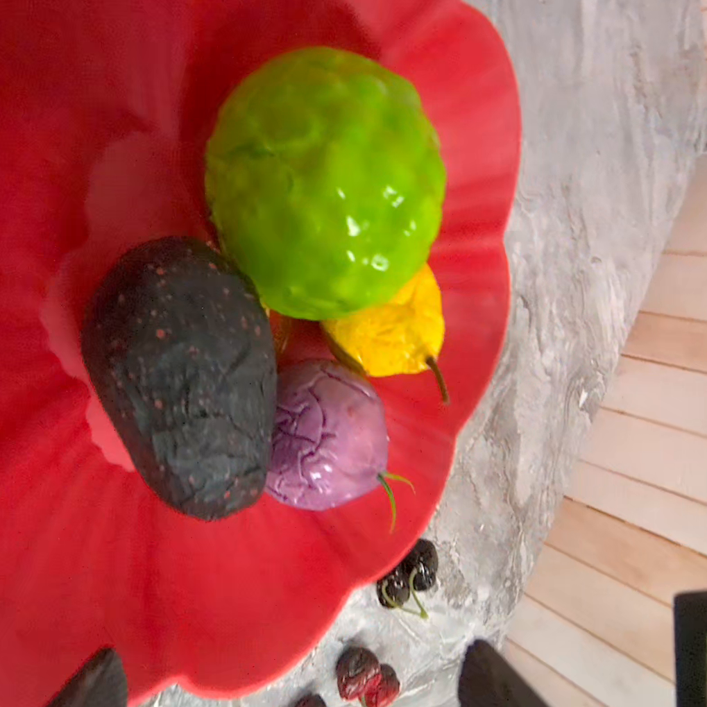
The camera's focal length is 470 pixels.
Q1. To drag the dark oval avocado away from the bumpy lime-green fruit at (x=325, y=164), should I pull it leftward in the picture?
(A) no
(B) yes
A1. B

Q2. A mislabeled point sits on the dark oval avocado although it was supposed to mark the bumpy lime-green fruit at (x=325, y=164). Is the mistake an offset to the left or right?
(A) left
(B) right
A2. A

